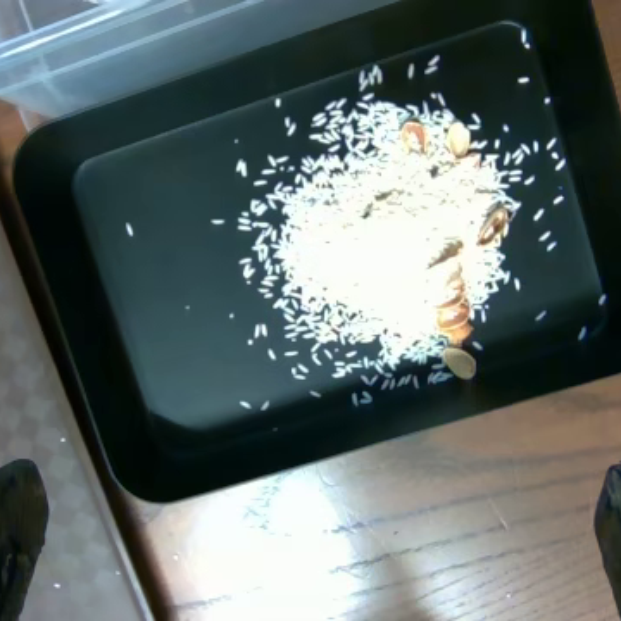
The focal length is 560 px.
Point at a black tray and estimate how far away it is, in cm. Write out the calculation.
Position in the image: (125, 164)
Edges: (286, 42), (401, 433)
Apparent size = sqrt((401 - 286)^2 + (433 - 42)^2) = 408 px
True size ≈ 19.5 cm
Depth = focal length * true size / apparent size = 560 * 19.5 / 408 = 26.8 cm
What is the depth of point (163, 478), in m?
0.288
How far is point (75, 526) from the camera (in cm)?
31.3
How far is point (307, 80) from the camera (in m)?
0.284
